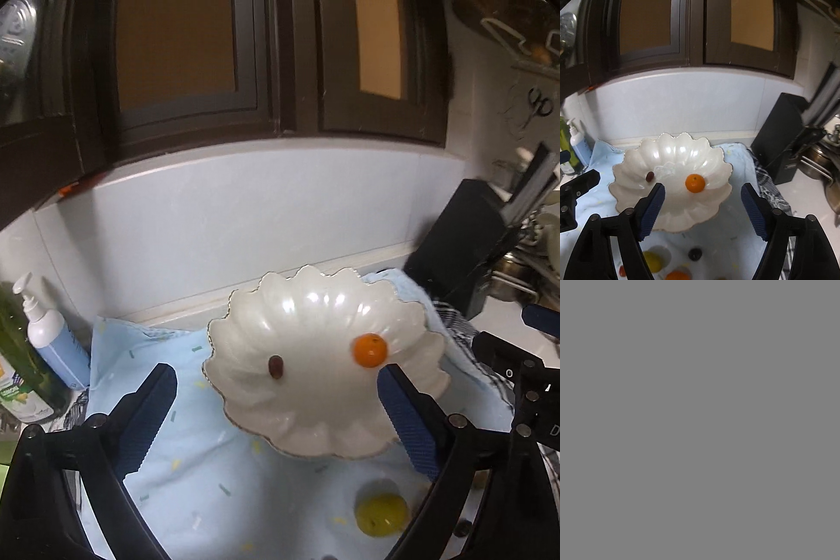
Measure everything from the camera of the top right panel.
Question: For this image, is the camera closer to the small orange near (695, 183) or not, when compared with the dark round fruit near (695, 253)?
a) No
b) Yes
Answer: a) No

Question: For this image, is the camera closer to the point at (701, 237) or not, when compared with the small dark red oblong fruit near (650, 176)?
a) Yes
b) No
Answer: a) Yes

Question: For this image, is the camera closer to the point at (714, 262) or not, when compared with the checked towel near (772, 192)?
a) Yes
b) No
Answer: a) Yes

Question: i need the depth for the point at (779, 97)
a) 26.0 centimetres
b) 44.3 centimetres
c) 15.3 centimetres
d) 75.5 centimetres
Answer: a) 26.0 centimetres

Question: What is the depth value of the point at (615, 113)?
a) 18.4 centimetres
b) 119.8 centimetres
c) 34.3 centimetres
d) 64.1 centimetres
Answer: c) 34.3 centimetres

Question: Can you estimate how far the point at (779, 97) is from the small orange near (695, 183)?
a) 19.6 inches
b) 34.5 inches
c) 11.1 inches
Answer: c) 11.1 inches

